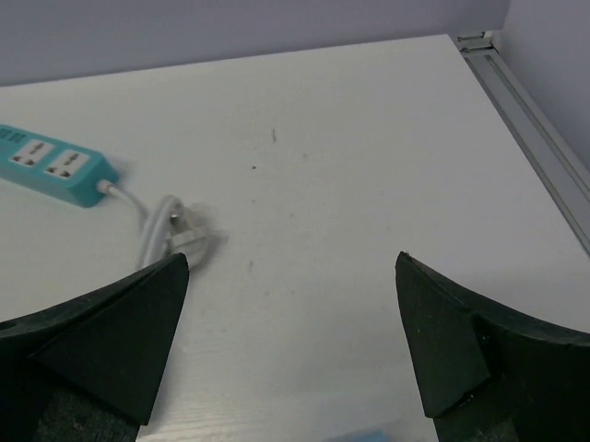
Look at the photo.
Q1. Work out how much farther the surface at x=96, y=215 lies from the camera than the surface at x=207, y=345 does. Measure in cm.
A1. 8.3 centimeters

Q2. Depth check: which is nearer the camera, the surface at x=559, y=109 or the surface at x=253, y=404?
A2. the surface at x=253, y=404

Q3. At what distance from the camera does the surface at x=507, y=377 appear? Measure in cm.
A3. 6.6 centimeters

Q4. Looking at this photo, what's the depth of the surface at x=504, y=108? Measure in cm.
A4. 40.4 centimeters

Q5. Estimate how far from the lens the surface at x=77, y=101 is. Measure in cm.
A5. 46.0 centimeters

Q6. Any idea how far the surface at x=253, y=404 is from the surface at x=507, y=377? Measure in cm.
A6. 21.0 centimeters

Q7. how far away is the surface at x=504, y=108 from the surface at x=77, y=101
Measure in cm.
A7. 52.0 centimeters

